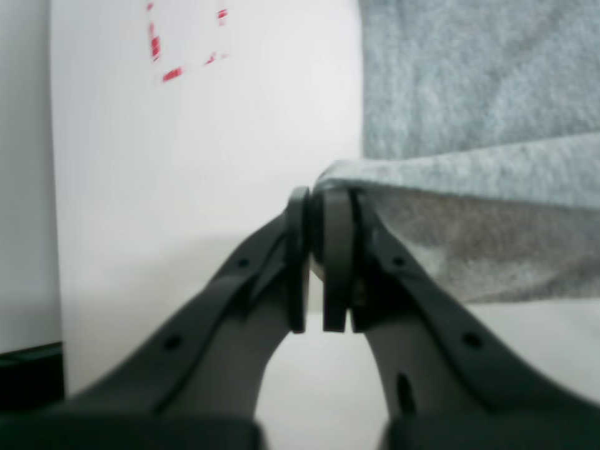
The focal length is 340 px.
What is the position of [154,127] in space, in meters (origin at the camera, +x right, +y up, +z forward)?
(-0.132, 0.088, 0.321)

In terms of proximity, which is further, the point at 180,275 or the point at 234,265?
the point at 180,275

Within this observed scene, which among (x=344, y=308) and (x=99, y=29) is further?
(x=99, y=29)

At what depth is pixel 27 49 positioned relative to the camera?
0.536 m

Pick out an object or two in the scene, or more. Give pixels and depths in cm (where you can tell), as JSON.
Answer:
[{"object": "T-shirt", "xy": [512, 188]}, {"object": "tabletop", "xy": [200, 175], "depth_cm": 29.4}]

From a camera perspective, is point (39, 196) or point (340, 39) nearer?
point (340, 39)

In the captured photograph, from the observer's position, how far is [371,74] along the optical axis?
0.239m

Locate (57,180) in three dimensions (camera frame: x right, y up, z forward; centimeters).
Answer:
(-25.0, 4.6, 37.1)

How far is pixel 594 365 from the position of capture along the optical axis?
0.172 meters

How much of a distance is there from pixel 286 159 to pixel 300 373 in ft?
0.524

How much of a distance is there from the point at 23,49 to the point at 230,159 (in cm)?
47.9

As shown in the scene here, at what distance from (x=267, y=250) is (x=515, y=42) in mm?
217

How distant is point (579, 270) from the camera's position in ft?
0.545

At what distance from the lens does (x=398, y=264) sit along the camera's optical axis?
85mm

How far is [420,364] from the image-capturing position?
0.068 meters

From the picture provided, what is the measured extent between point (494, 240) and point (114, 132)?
344 mm

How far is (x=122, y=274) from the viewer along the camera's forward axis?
1.057 feet

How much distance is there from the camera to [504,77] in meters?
0.201
